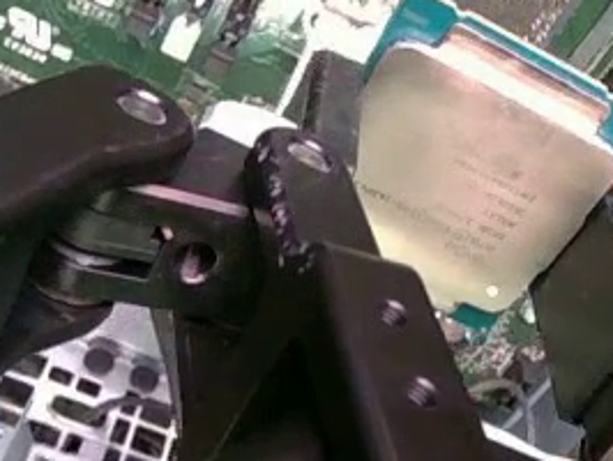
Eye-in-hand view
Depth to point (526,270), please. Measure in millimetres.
154 millimetres.

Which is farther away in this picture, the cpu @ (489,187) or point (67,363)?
Point (67,363).

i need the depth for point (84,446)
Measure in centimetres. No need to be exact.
30 centimetres.

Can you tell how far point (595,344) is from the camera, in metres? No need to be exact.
0.13 metres.

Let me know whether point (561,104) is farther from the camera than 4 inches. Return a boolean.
True

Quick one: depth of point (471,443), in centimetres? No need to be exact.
7 centimetres.

